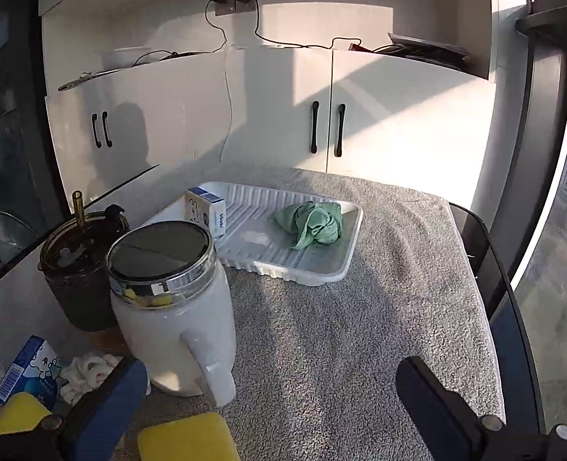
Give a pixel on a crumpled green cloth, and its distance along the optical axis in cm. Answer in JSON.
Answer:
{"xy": [312, 221], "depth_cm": 37.1}

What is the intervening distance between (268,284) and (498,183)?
62.3cm

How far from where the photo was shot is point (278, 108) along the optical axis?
2.304ft

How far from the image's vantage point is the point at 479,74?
0.556 metres

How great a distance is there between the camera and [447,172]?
64.0 cm

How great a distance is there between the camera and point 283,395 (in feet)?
0.702

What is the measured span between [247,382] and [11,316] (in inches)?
12.69

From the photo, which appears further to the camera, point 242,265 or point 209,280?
point 242,265

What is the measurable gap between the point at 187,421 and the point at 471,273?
1.278ft

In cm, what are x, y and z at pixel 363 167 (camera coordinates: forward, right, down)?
(70.8, 19.3, -15.6)

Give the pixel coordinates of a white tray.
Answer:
(309, 269)

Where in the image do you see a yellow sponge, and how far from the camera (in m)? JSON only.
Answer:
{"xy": [190, 458], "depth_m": 0.141}

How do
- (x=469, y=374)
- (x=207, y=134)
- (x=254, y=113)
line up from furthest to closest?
(x=207, y=134), (x=254, y=113), (x=469, y=374)

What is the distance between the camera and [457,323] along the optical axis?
28.0 centimetres

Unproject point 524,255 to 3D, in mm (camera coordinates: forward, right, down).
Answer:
(577, 602, 37)

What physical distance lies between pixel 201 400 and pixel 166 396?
3.1 centimetres

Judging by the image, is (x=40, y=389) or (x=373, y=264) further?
(x=373, y=264)

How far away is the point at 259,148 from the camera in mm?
768

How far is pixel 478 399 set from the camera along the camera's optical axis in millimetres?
198

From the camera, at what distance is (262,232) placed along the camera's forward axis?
1.397 feet
